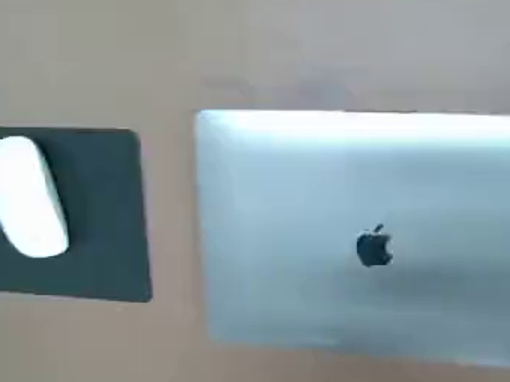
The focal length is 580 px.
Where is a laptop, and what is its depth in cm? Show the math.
Location: (378, 234)
Endpoints: (379, 354), (387, 113)
Size in the image = sqrt((387 - 379)^2 + (354 - 113)^2) = 241 px
Real size: about 21.3 cm
Depth = focal length * real size / size in the image = 580 * 21.3 / 241 = 51.3 cm
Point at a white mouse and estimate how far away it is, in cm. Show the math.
Location: (15, 171)
Endpoints: (4, 137), (44, 257)
Size in the image = sqrt((44 - 4)^2 + (257 - 137)^2) = 126 px
Real size: about 11.3 cm
Depth = focal length * real size / size in the image = 580 * 11.3 / 126 = 52.0 cm
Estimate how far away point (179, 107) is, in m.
0.500
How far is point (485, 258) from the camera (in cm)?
48.6
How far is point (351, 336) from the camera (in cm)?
52.8
